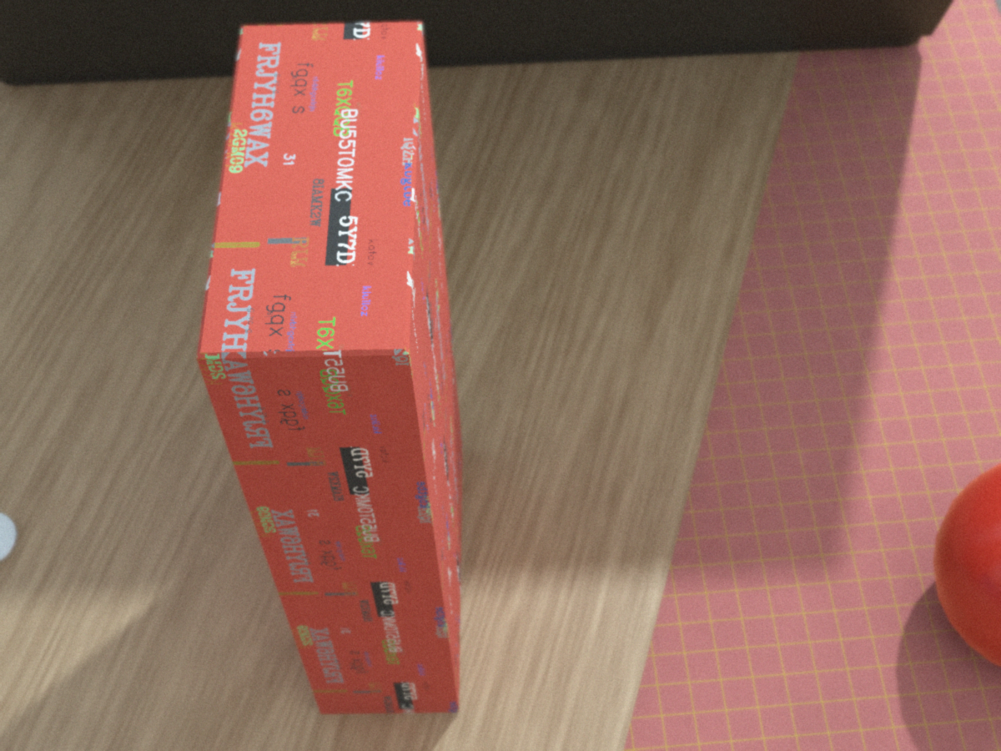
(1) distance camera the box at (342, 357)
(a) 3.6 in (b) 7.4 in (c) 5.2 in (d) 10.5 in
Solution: d
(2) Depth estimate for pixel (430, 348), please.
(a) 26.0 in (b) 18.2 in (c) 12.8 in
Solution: c
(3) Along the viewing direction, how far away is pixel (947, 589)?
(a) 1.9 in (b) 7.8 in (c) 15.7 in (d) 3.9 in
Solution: c
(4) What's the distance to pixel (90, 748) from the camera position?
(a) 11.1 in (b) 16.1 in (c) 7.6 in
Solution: b
